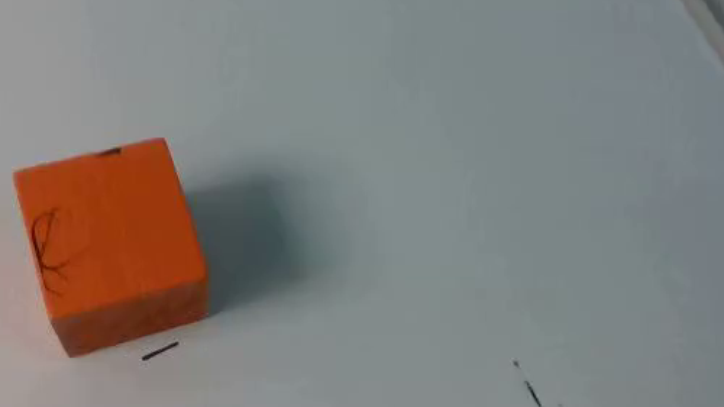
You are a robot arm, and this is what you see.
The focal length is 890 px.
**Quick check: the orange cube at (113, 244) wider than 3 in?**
no

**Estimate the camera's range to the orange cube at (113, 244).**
roughly 27.6 cm

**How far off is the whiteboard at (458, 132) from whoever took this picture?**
roughly 37.7 cm

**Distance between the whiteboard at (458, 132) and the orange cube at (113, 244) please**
roughly 16.8 cm

